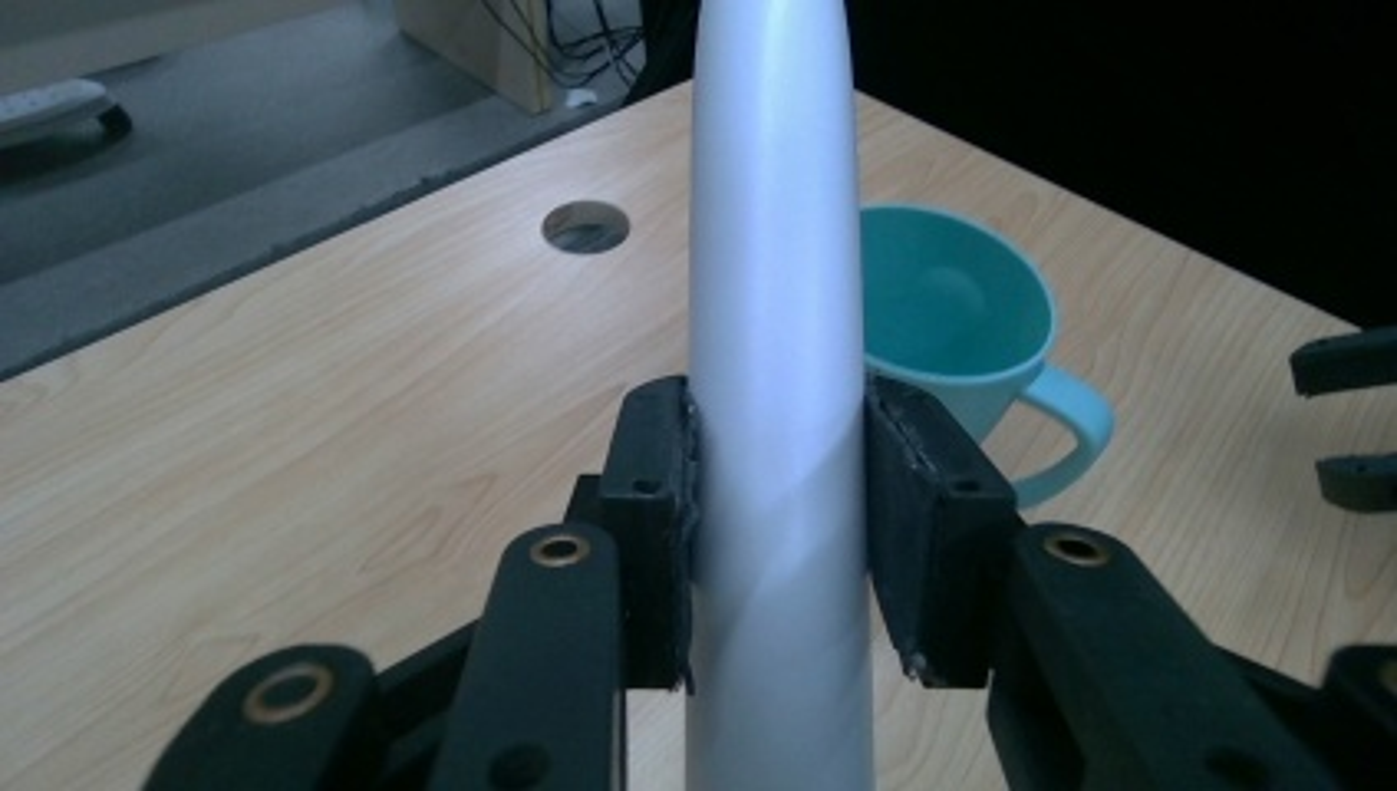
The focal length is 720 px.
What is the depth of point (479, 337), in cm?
34.4
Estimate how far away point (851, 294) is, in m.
0.10
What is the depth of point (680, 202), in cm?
42.1
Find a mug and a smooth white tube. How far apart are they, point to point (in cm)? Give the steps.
Mug: at (957, 298), depth ≈ 26.6 cm
Smooth white tube: at (782, 700), depth ≈ 8.7 cm
Gap across the image ≈ 11.3 cm
Depth gap = 26.6 − 8.7 = 17.9 cm
Total distance = √(gap across the image² + depth gap²) = √(11.3² + 17.9²) = 21.2 cm
